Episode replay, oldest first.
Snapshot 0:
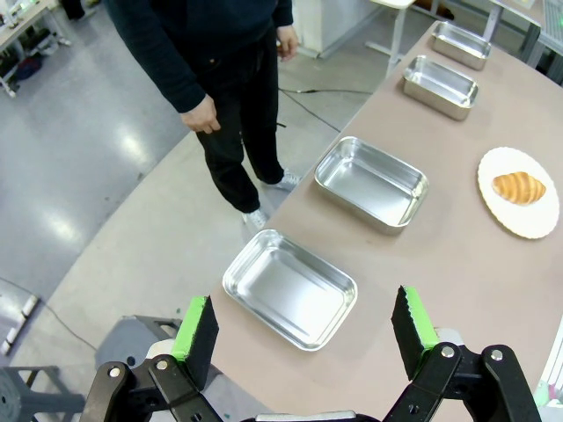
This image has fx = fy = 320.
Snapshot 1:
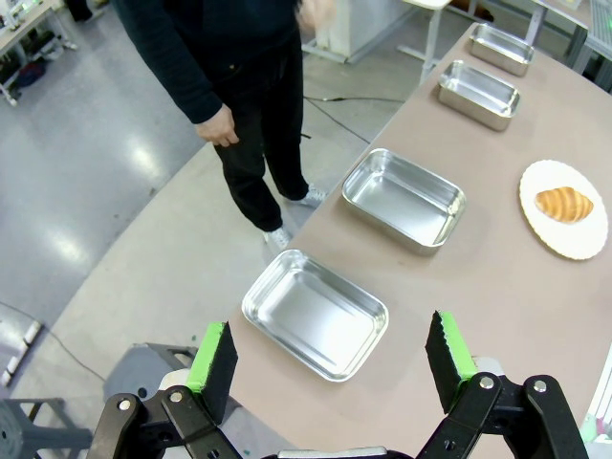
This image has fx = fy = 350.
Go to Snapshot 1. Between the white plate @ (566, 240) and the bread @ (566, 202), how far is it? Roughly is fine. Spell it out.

Seven centimetres

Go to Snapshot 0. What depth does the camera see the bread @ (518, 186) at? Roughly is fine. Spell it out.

Fifty-two centimetres

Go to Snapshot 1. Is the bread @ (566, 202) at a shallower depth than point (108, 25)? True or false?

True

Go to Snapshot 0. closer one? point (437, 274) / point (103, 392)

Point (103, 392)

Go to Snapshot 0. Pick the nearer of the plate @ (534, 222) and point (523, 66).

The plate @ (534, 222)

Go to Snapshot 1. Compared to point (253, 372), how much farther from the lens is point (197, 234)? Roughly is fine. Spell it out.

One hundred seventeen centimetres

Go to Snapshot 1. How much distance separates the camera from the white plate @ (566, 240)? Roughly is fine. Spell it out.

Fifty-two centimetres

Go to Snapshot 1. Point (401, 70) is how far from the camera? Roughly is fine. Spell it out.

Two hundred five centimetres

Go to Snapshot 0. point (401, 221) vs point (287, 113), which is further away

Point (287, 113)

